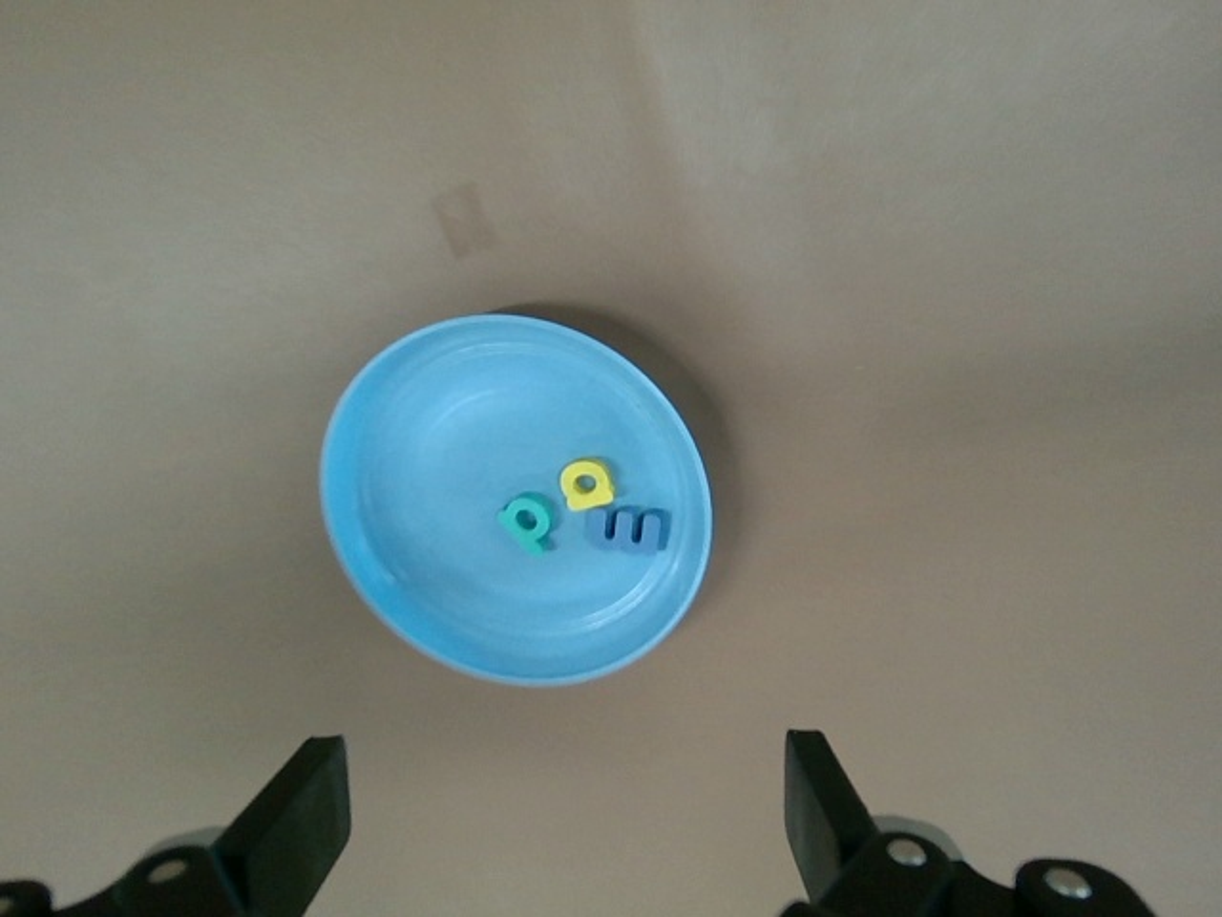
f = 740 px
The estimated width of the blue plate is 7.7 inches.
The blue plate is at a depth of 14.6 inches.
